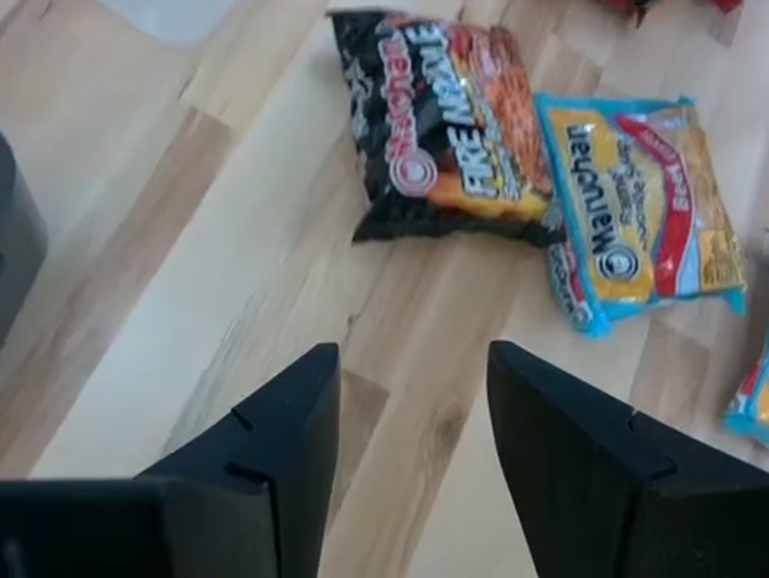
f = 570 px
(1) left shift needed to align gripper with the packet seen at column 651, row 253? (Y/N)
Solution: N
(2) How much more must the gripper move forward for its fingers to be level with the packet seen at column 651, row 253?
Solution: 19.6 cm
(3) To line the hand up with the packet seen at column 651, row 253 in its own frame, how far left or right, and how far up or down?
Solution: 14.9 cm right, 4.1 cm down
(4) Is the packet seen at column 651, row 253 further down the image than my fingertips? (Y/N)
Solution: N
